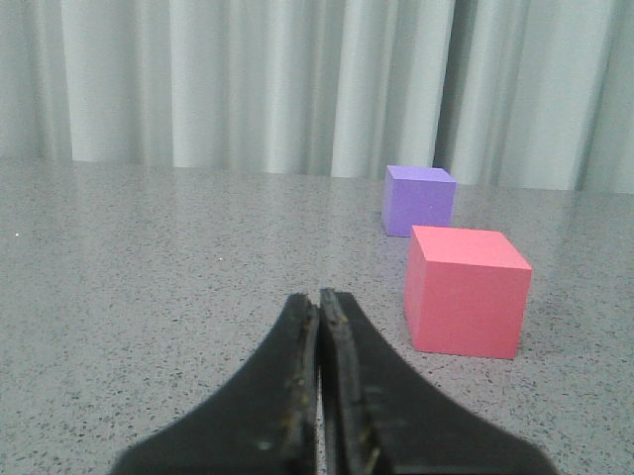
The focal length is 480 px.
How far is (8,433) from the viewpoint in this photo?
219 millimetres

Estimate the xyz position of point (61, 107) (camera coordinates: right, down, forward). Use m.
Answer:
(-0.370, -0.157, 0.709)

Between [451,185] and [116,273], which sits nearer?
[116,273]

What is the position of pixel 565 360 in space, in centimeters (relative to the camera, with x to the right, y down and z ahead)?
(15.1, 8.9, 30.0)

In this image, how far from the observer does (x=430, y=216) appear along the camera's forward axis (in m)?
0.48

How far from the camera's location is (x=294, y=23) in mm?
667

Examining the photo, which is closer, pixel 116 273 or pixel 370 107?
pixel 116 273

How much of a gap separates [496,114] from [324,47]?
0.27 meters

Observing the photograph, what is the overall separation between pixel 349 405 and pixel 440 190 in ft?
1.35

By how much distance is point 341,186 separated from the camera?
66.1 cm

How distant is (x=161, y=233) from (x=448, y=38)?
1.511 feet

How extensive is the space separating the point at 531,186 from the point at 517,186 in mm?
19

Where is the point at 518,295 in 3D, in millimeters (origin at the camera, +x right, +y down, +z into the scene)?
(116, 46, 282)

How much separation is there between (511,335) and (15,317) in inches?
12.12

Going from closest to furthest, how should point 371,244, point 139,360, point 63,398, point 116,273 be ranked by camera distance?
point 63,398 → point 139,360 → point 116,273 → point 371,244

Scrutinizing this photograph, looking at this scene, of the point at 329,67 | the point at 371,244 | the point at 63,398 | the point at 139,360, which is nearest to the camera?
the point at 63,398

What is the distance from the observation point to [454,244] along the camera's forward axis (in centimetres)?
30.5

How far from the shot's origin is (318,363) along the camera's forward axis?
11.0cm

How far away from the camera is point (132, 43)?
0.69 metres

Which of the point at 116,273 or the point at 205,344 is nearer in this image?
the point at 205,344

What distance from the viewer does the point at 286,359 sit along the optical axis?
3.38 inches

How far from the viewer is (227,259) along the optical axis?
1.349 feet

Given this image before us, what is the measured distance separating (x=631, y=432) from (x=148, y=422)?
0.776ft
